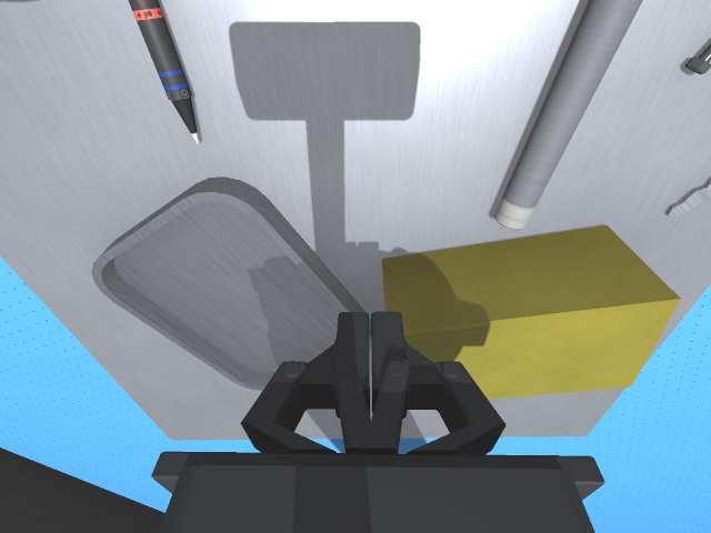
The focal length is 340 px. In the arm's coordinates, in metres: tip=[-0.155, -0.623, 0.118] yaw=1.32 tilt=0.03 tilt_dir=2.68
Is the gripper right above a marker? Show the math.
Marker: pixel (566, 104)
Spot straight below the gripper: (368, 228)
Offset right in the image ≈ 0.070 m
Offset up in the image ≈ 0.058 m
Image right, in the arm's axes = (cos(yaw), sin(yaw)) = (cos(1.32), sin(1.32)) = (0.248, 0.969)
Image up, in the arm's axes = (-sin(yaw), cos(yaw)) = (-0.969, 0.248)
Move = offset right · image right + offset up · image up = 0.070 · (0.248, 0.969) + 0.058 · (-0.969, 0.248) = (-0.039, 0.082) m
Goal = tip + move = (-0.155, -0.623) + (-0.039, 0.082) = (-0.194, -0.541) m
Length of the move = √((-0.039)² + 0.082²) = 0.091 m
Lined up (within 0.02 m)? 0.091 ≥ 0.02, so no
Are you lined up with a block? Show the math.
Block: pixel (533, 311)
Spot straight below the gripper: (368, 228)
Offset right in the image ≈ 0.065 m
Offset up in the image ≈ -0.008 m
Image right, in the arm's axes = (cos(yaw), sin(yaw)) = (cos(1.32), sin(1.32)) = (0.248, 0.969)
Image up, in the arm's axes = (-sin(yaw), cos(yaw)) = (-0.969, 0.248)
Move = offset right · image right + offset up · image up = 0.065 · (0.248, 0.969) + (-0.008) · (-0.969, 0.248) = (0.024, 0.061) m
Goal = tip + move = (-0.155, -0.623) + (0.024, 0.061) = (-0.131, -0.562) m
Length of the move = √(0.024² + 0.061²) = 0.066 m
Lined up (within 0.02 m)? 0.066 ≥ 0.02, so no
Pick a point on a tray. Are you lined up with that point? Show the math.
Tray: pixel (227, 282)
Spot straight below the gripper: (368, 228)
Offset right in the image ≈ -0.078 m
Offset up in the image ≈ -0.032 m
Image right, in the arm's axes = (cos(yaw), sin(yaw)) = (cos(1.32), sin(1.32)) = (0.248, 0.969)
Image up, in the arm's axes = (-sin(yaw), cos(yaw)) = (-0.969, 0.248)
Move = offset right · image right + offset up · image up = -0.078 · (0.248, 0.969) + (-0.032) · (-0.969, 0.248) = (0.012, -0.084) m
Goal = tip + move = (-0.155, -0.623) + (0.012, -0.084) = (-0.143, -0.707) m
Length of the move = √(0.012² + (-0.084)²) = 0.085 m
Lined up (within 0.02 m)? 0.085 ≥ 0.02, so no
